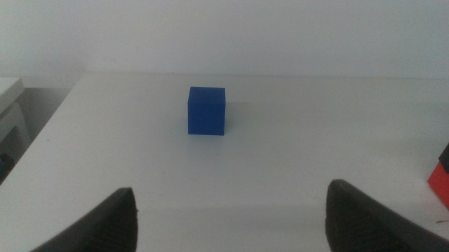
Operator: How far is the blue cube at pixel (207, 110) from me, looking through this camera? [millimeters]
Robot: Approx. 415 millimeters
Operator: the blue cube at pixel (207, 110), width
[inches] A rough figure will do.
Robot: Approx. 2 inches
